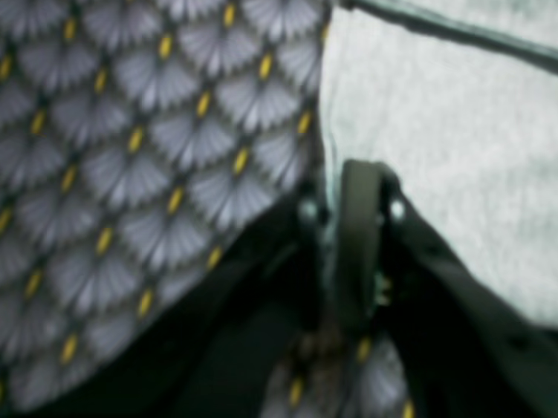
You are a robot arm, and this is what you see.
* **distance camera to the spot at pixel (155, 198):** 153 mm
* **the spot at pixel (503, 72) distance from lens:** 136 mm
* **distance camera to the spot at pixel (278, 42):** 156 mm
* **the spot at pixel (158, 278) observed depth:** 149 mm
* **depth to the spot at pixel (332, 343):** 140 mm
